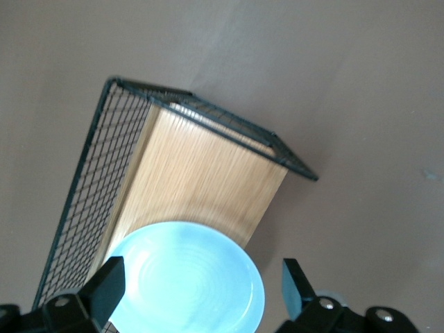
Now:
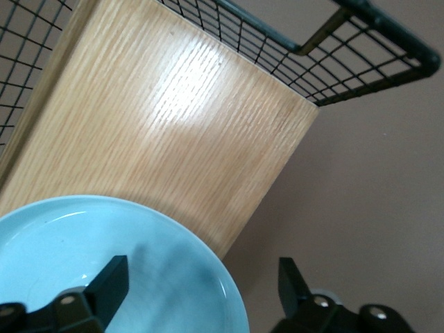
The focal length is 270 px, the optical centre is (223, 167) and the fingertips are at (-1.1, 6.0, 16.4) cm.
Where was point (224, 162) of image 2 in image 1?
[239, 195]
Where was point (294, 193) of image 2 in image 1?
[296, 189]
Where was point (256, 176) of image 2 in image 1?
[259, 201]
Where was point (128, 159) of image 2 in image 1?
[185, 196]
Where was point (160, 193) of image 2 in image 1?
[205, 214]
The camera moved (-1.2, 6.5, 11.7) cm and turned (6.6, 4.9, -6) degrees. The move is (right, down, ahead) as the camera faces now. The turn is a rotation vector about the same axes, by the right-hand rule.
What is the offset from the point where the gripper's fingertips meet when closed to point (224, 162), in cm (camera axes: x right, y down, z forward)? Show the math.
Same point in image 1: (239, 195)
Lens distortion: small
Corrected for the turn = (239, 195) rotated by (-6.6, -4.9, 6) degrees = (211, 227)
Shift in y = 227 − 162 = 65 px
Pixels from centre = 227 − 167 = 60 px
Depth = (focal length × move down − pixels from centre × move ahead) / shift = (270 × 6.5 − 60 × 11.7) / 65 = (1755 − 702) / 65 = 1053 / 65 = 16.2 cm
Right of the camera = (x − centre x) × depth / focal length = (224 − 223) × 16.2 / 270 = 0.1 cm
Down from the camera = (y − centre y) × depth / focal length = (162 − 167) × 16.2 / 270 = -0.3 cm
Offset = (right, down, depth) − fingertips = (0.1, -0.3, 16.2) − (-1.1, 6.0, 16.4) = (1.2, -6.3, -0.2) cm
Between the fingers? no
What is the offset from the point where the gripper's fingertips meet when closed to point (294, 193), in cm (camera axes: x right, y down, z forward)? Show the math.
Same point in image 1: (296, 189)
Lens distortion: small
Corrected for the turn = (296, 189) rotated by (-6.6, -4.9, 6) degrees = (268, 226)
Shift in y = 226 − 193 = 33 px
Pixels from centre = 226 − 167 = 59 px
Depth = (focal length × move down − pixels from centre × move ahead) / shift = (270 × 6.5 − 59 × 11.7) / 33 = (1755 − 690.3) / 33 = 1064.7 / 33 = 32.3 cm
Right of the camera = (x − centre x) × depth / focal length = (294 − 223) × 32.3 / 270 = 8.5 cm
Down from the camera = (y − centre y) × depth / focal length = (193 − 167) × 32.3 / 270 = 3.1 cm
Offset = (right, down, depth) − fingertips = (8.5, 3.1, 32.3) − (-1.1, 6.0, 16.4) = (9.6, -2.9, 15.9) cm
Between the fingers? no
